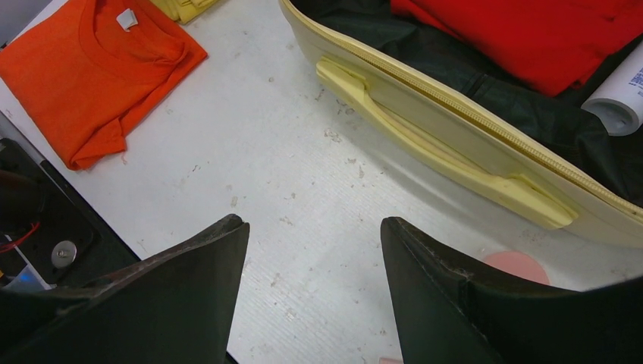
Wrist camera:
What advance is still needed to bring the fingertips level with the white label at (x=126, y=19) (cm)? 32.5 cm forward.
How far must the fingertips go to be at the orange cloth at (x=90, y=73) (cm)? My estimate: 39.9 cm.
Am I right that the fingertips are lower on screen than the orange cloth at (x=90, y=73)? Yes.
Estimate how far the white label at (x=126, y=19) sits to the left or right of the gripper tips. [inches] Close to 9.1 in to the left.
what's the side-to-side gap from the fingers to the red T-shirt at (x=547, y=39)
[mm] Around 205 mm to the right.
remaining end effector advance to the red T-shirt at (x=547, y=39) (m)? 0.197 m.
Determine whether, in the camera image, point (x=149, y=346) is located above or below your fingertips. In the camera image, point (x=149, y=346) is below the fingertips.
